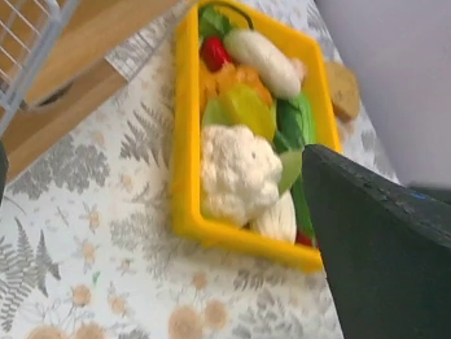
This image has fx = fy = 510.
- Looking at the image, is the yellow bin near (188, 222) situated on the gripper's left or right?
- right
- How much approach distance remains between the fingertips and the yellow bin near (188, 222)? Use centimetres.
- 15.0 centimetres
